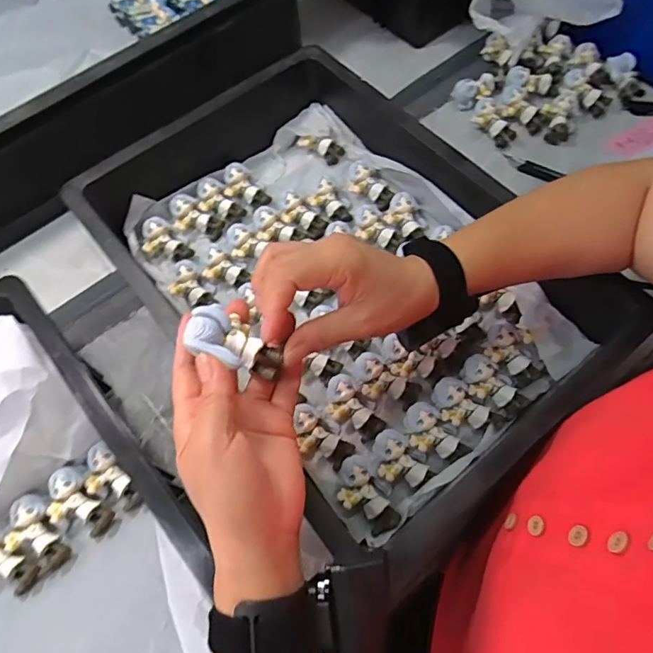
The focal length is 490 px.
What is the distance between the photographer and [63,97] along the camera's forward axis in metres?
0.49

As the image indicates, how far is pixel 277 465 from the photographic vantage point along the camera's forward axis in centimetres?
28.5

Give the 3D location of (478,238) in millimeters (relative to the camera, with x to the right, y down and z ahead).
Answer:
(107, -62, 343)

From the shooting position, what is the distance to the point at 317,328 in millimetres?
304

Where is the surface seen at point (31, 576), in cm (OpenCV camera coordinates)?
(-23.4, 19.9, 38.9)

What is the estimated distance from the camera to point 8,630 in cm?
37.7

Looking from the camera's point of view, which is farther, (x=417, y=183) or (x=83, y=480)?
(x=417, y=183)

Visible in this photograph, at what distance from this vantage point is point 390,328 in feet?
1.04

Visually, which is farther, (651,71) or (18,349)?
(651,71)

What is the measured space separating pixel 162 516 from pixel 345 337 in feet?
0.58

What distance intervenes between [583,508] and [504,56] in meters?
0.50

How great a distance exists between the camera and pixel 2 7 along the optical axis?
691 millimetres

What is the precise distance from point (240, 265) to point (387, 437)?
0.784 ft

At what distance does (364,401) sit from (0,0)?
74.4 centimetres

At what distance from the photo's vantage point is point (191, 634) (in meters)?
0.33

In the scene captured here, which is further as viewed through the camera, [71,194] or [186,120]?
[186,120]

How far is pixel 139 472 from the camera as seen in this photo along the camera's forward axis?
349 mm

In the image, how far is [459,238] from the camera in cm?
34.7

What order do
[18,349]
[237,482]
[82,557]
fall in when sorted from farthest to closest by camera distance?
1. [82,557]
2. [18,349]
3. [237,482]

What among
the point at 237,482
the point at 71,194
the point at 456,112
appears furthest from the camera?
the point at 456,112

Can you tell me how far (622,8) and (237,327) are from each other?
1.656 ft

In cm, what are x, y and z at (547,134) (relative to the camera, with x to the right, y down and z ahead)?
(23.9, -20.7, 52.8)

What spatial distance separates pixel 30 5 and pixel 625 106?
0.78 m
